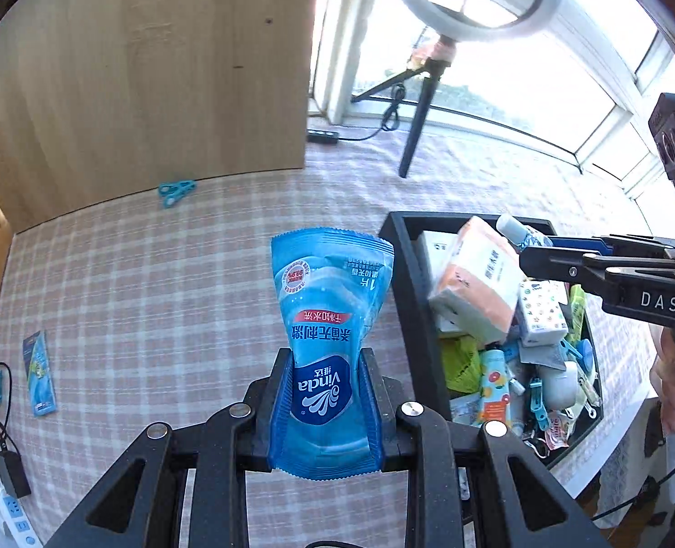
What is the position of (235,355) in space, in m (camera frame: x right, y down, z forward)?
(-0.098, 0.078, 0.248)

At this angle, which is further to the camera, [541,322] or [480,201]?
[480,201]

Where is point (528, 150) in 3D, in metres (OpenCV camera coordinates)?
(0.495, -0.321, 0.549)

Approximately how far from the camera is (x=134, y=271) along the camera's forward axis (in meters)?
0.261

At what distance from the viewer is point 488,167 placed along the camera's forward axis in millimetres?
456

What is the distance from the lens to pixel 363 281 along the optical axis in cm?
11.1

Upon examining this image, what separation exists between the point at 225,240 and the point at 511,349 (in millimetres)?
336

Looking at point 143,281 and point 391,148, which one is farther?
point 391,148

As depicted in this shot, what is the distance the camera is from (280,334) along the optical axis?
0.265 m

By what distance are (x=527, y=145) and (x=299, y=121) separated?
60.5 centimetres

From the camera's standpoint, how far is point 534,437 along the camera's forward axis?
197mm

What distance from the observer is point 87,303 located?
0.231m

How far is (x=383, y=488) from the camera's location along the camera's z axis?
0.701ft

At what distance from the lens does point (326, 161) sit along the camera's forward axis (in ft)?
1.231

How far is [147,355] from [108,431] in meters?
0.104

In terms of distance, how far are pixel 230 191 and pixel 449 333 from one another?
30.4cm

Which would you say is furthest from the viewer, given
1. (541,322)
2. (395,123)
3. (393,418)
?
(395,123)

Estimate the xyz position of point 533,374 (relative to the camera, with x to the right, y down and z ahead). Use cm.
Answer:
(21.1, 10.5, 23.0)

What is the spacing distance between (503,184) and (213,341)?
53.5 cm

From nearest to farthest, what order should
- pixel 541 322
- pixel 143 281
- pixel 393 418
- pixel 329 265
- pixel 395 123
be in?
pixel 393 418 < pixel 329 265 < pixel 541 322 < pixel 143 281 < pixel 395 123

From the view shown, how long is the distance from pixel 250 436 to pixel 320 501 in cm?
21.7

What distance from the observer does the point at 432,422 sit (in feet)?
0.222

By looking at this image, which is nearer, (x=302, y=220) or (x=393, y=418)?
(x=393, y=418)
